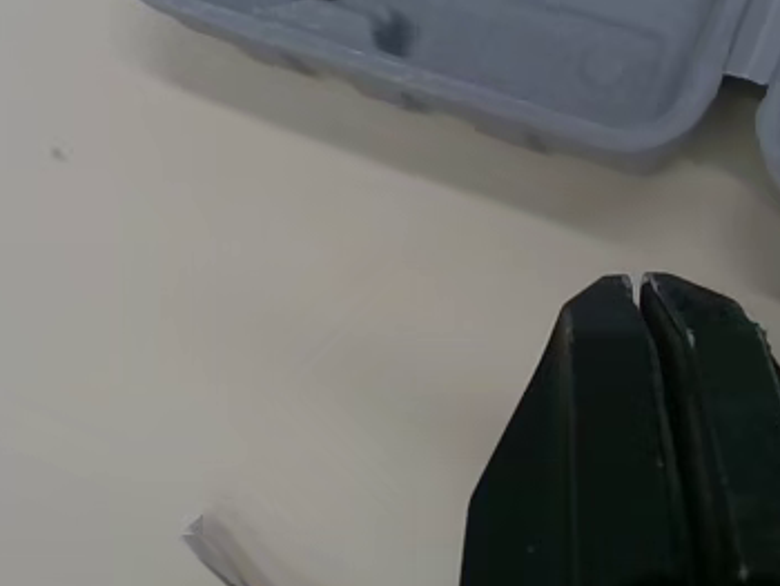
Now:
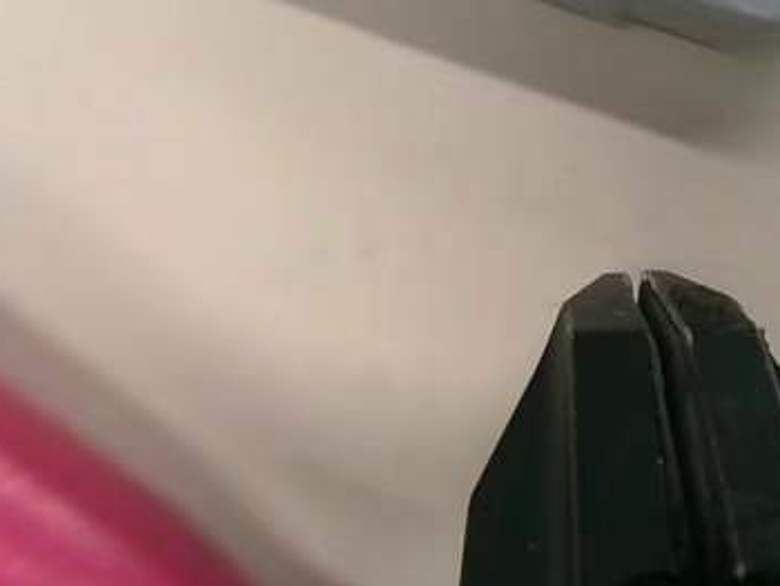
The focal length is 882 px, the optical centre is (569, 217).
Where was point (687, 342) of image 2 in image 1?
on the gripper
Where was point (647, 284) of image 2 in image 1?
on the gripper
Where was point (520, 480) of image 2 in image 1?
on the gripper
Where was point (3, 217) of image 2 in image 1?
hidden
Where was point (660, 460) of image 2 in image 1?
on the gripper
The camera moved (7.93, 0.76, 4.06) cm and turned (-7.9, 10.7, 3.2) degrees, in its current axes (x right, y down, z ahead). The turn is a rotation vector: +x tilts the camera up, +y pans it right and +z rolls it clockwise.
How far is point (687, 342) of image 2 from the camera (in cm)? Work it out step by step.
Match in image 1: it moves with the camera, so can't triangulate
Estimated depth ≈ 7.8 cm
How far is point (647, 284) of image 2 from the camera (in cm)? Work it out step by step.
Match in image 1: it moves with the camera, so can't triangulate
Estimated depth ≈ 10.0 cm
